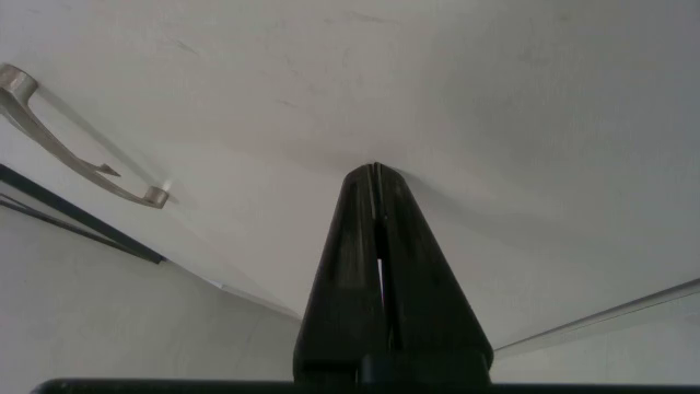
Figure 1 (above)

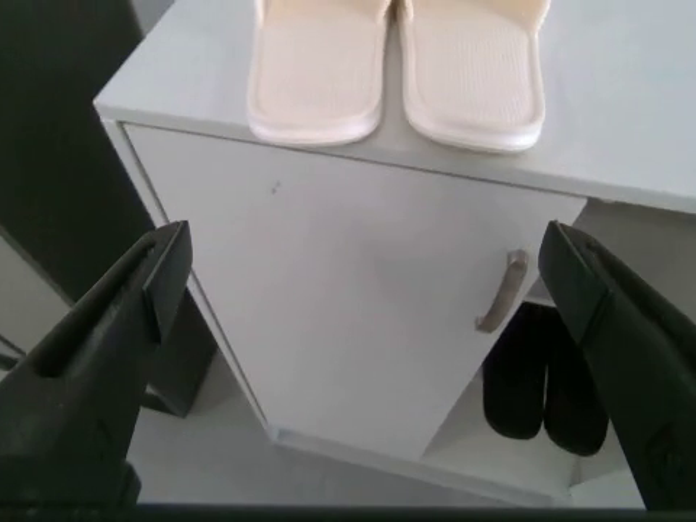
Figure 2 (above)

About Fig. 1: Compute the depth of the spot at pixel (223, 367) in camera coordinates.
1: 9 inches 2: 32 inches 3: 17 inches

2: 32 inches

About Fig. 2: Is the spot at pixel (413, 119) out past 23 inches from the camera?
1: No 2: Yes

1: No

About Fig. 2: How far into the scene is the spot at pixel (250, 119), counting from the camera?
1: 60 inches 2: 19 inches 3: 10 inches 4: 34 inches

3: 10 inches

